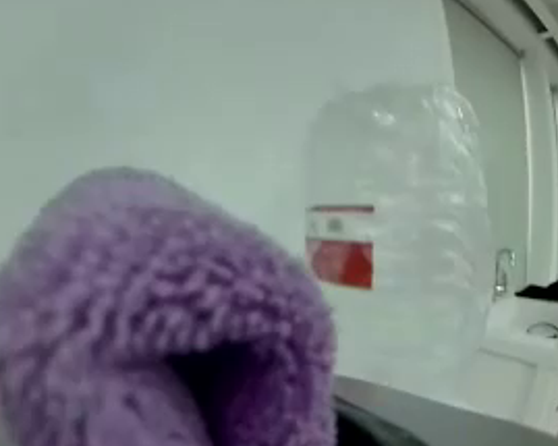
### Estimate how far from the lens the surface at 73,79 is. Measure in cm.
54.3 cm

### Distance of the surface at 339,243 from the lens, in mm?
381 mm

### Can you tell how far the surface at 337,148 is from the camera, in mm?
412 mm

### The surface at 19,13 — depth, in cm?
46.7 cm

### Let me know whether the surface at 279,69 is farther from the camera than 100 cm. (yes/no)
No

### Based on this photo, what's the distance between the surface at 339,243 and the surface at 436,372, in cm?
20.6 cm

